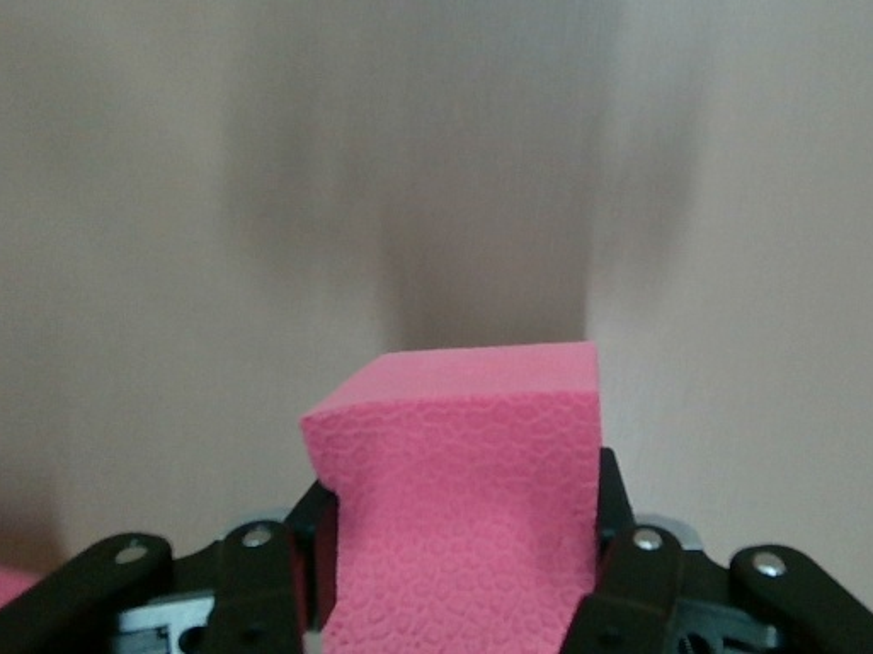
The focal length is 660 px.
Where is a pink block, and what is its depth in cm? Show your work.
Position in the image: (456, 457)
Opposite edges: (342, 509), (596, 496)
Size in the image = √((596 − 342)² + (509 − 496)²) = 254 px
Physical size ≈ 5.0 cm
Distance = focal length × physical size / size in the image = 660 × 5.0 / 254 = 13.0 cm
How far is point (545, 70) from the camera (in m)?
0.202
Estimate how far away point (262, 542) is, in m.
0.113
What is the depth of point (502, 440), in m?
0.125
